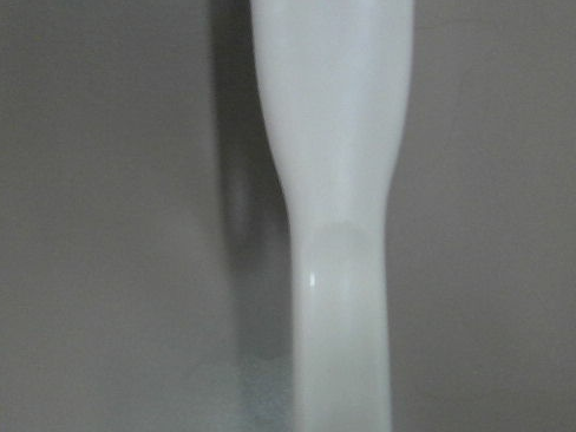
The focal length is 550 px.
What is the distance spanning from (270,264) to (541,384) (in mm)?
170

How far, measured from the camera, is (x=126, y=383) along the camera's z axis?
0.913 ft

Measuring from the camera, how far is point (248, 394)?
28.8cm

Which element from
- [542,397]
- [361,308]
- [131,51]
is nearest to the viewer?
[361,308]

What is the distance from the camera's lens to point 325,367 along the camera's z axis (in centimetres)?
11.6

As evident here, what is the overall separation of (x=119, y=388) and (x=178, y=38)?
0.175 metres

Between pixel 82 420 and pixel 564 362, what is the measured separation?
0.264 metres

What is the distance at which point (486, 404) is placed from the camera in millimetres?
304

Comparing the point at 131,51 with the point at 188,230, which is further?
the point at 188,230

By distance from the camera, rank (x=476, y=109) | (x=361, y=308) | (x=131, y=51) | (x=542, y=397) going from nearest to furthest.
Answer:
1. (x=361, y=308)
2. (x=131, y=51)
3. (x=476, y=109)
4. (x=542, y=397)

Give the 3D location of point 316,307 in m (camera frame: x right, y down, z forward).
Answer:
(0.006, 0.020, 0.118)

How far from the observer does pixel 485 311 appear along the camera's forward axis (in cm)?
28.8

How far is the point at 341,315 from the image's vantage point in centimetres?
11.8

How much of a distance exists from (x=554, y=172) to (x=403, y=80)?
0.181 m

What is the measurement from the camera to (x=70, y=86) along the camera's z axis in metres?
0.240

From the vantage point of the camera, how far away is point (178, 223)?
0.854ft

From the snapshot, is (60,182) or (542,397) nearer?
(60,182)

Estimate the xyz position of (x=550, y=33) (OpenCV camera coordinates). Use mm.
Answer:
(122, -85, 255)

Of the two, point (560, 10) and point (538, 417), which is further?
point (538, 417)

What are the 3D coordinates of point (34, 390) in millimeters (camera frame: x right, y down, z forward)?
(-128, 88, 274)

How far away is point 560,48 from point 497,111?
40 mm

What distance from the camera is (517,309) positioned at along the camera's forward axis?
0.952 ft

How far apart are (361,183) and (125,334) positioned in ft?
0.627
